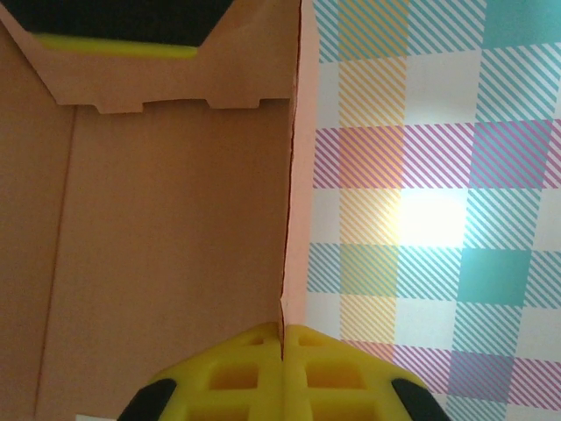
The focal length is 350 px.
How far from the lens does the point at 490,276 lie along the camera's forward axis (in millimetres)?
493

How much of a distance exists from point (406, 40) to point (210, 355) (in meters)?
0.474

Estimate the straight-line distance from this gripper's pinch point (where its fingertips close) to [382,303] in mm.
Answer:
496

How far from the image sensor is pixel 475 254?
19.28 inches

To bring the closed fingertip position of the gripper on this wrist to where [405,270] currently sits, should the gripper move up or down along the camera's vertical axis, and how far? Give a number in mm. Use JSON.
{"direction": "down", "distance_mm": 54}

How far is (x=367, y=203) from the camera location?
506 millimetres

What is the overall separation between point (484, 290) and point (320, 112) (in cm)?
35.3

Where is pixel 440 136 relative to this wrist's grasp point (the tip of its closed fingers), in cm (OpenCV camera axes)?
(21.8, -13.6, 36.5)

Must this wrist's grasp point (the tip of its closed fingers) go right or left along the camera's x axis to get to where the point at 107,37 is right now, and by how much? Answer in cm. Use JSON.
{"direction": "left", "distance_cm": 3.9}

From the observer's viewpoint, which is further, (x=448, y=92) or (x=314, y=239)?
(x=314, y=239)

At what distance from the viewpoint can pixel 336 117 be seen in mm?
482

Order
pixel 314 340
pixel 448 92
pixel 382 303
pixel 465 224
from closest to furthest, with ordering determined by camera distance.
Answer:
pixel 314 340 < pixel 448 92 < pixel 465 224 < pixel 382 303

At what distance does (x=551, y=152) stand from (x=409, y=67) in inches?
8.18

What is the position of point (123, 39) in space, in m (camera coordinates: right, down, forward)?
(-0.035, -0.039, 0.078)

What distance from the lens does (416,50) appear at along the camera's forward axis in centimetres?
43.5

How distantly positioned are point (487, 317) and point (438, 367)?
117mm

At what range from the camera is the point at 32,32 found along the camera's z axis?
0.236 feet

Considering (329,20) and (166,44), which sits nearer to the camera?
(166,44)

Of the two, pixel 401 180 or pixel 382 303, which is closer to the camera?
pixel 401 180

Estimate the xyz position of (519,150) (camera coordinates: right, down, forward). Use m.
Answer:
(0.313, -0.079, 0.439)

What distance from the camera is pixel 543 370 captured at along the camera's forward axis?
1.679 feet

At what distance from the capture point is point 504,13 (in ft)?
1.322

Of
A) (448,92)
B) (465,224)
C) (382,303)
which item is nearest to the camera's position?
(448,92)

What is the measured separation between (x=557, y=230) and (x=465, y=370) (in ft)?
0.842

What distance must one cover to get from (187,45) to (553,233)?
0.546m

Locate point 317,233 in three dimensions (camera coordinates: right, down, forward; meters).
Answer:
(0.064, 0.034, 0.538)

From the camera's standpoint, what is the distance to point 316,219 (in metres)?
0.532
